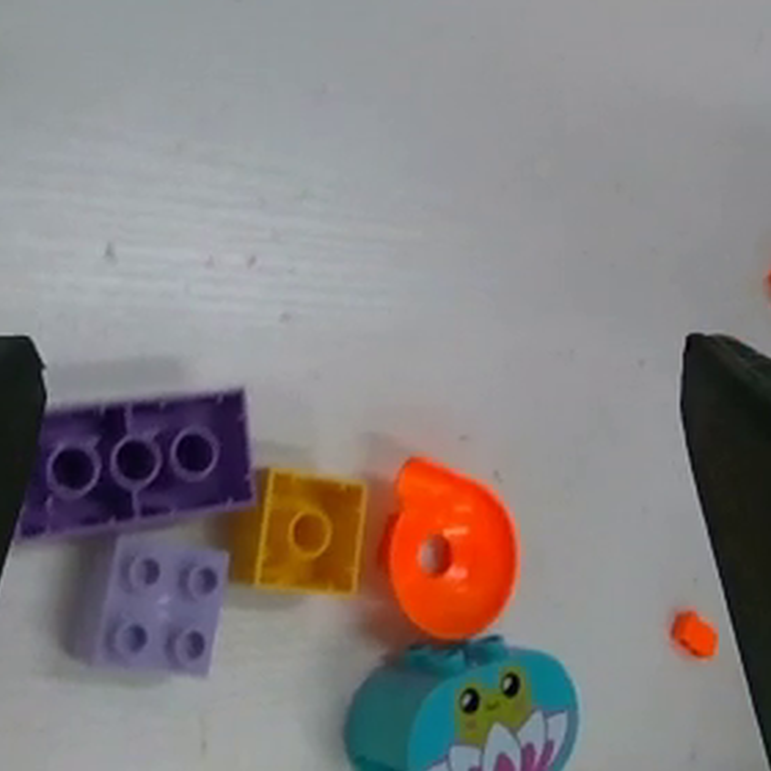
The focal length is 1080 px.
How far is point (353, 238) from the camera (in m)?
0.347
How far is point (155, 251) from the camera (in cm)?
30.9
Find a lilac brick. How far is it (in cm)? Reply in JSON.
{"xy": [152, 604], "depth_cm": 26.9}
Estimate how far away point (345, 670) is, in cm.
31.7
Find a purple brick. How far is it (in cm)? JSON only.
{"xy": [141, 461], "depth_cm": 27.7}
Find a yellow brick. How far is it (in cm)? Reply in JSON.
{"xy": [304, 532], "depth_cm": 30.1}
